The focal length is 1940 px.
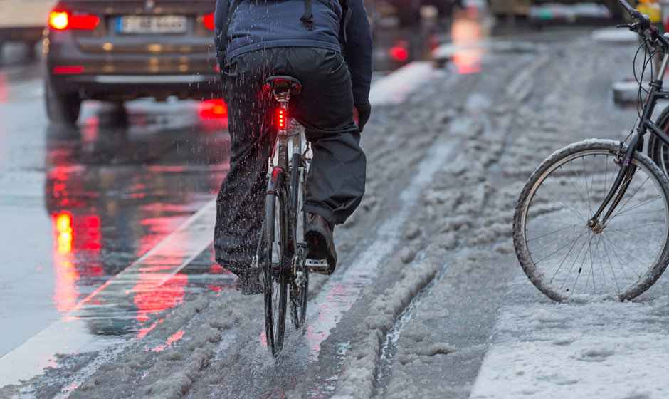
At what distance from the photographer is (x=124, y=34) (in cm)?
1889

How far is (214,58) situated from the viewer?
714 inches

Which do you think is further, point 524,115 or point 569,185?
point 524,115

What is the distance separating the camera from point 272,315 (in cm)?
710

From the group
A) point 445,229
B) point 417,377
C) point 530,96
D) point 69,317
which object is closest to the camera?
point 417,377

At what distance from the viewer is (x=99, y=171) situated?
1600cm

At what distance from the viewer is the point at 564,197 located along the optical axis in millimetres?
12859

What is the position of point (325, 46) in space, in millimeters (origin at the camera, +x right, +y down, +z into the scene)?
(-33, -561, 7137)

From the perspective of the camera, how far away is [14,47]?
1721 inches

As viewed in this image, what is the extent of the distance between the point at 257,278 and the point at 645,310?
1.67m

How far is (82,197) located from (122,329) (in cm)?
558

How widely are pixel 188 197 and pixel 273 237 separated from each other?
7.13m

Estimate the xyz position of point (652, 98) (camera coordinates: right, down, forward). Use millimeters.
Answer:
(1359, -431, 8297)

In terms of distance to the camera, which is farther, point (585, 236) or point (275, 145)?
point (585, 236)

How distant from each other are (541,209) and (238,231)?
448 cm

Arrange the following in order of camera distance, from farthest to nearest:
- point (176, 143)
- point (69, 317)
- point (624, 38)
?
1. point (624, 38)
2. point (176, 143)
3. point (69, 317)

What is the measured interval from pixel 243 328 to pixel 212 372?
1.01m

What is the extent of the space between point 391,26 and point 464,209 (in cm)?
3330

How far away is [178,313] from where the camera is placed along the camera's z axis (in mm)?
8930

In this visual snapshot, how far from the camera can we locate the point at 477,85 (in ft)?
84.6

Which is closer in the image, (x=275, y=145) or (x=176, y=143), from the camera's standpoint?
(x=275, y=145)

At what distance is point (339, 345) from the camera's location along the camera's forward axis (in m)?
7.96

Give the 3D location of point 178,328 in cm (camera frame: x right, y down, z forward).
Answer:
(-69, 57, 856)
